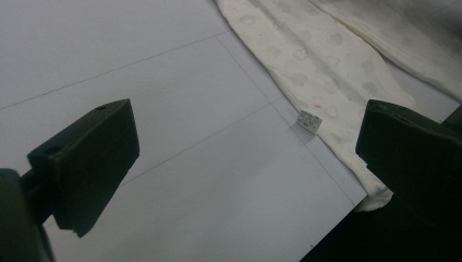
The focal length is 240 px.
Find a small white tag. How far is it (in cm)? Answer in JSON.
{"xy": [308, 120], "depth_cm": 19.7}
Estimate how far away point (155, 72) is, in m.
0.20
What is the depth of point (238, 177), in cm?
17.6
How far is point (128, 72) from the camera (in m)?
0.20
